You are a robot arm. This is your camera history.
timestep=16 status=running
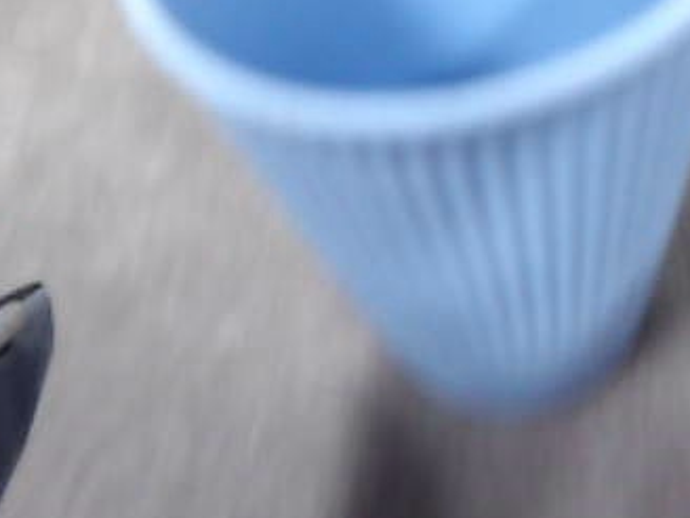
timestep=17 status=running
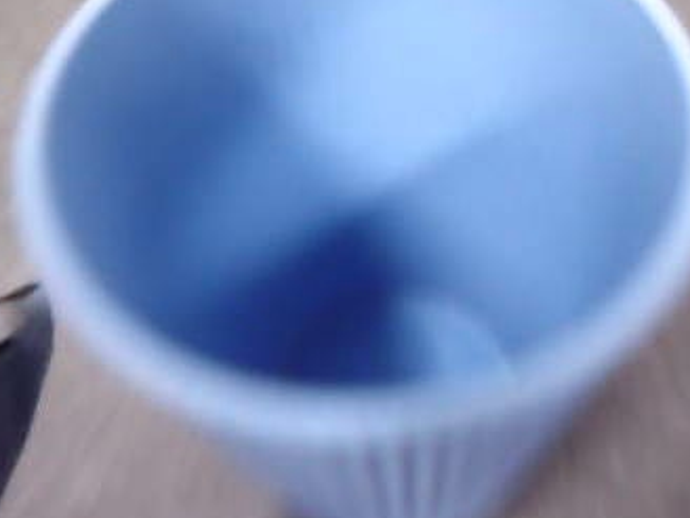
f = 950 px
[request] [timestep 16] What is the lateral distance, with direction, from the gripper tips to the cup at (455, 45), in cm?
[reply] right by 1.3
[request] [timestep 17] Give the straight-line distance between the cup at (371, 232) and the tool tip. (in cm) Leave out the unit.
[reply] 4.8
